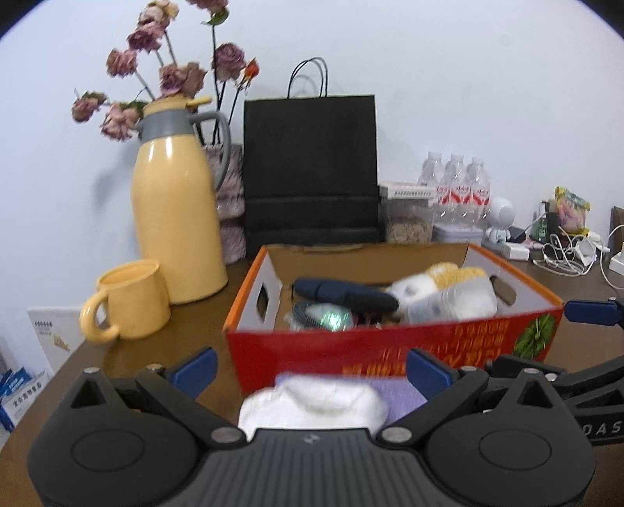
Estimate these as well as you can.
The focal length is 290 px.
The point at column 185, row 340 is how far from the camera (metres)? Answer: approx. 0.32 metres
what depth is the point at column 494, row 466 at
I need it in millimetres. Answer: approx. 42 millimetres
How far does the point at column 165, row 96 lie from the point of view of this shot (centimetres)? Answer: approx. 36 centimetres
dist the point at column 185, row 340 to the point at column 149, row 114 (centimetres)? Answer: approx. 33 centimetres
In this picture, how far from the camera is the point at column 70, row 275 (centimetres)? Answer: approx. 68 centimetres
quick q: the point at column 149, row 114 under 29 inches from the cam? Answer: yes
